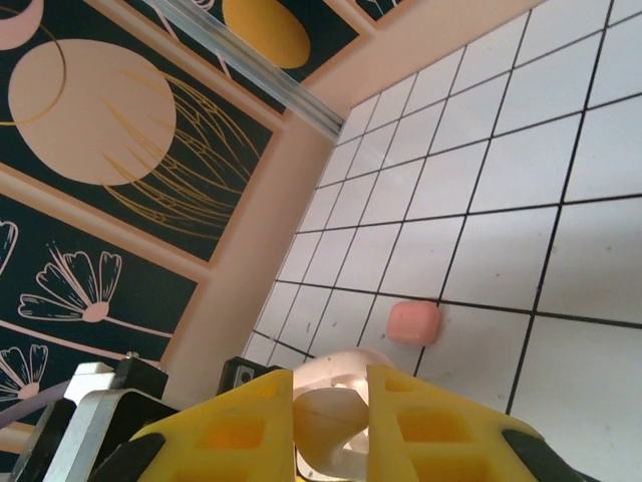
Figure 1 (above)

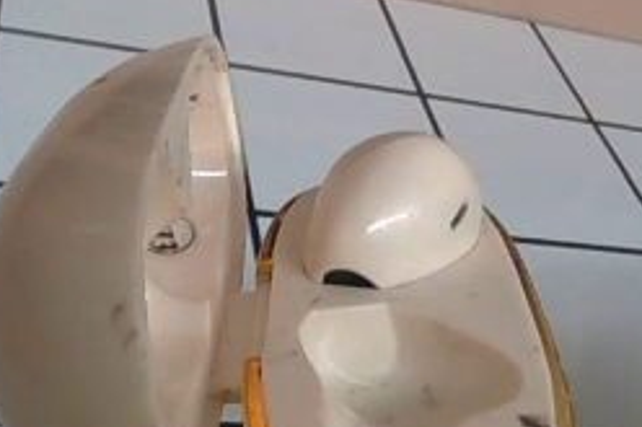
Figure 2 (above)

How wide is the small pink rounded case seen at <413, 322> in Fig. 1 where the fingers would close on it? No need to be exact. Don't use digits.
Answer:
six centimetres
